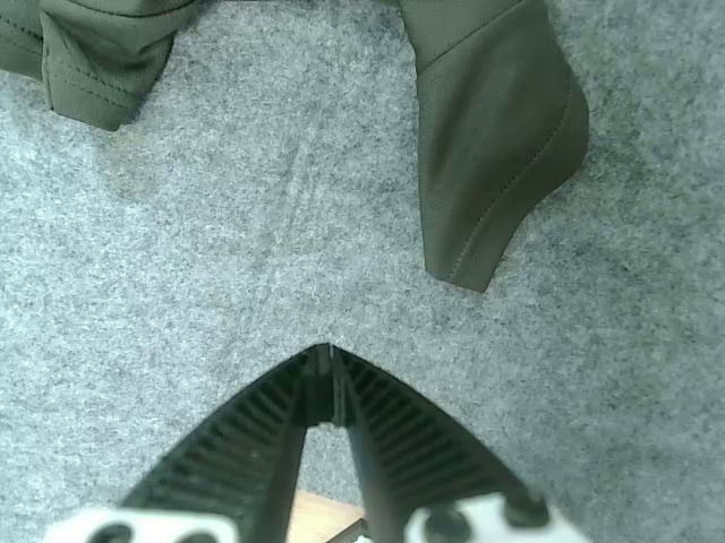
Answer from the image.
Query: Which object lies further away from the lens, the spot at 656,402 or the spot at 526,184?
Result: spot at 656,402
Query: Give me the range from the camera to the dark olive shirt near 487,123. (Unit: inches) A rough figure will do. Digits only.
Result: 8
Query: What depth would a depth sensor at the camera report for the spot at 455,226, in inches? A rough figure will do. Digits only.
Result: 8
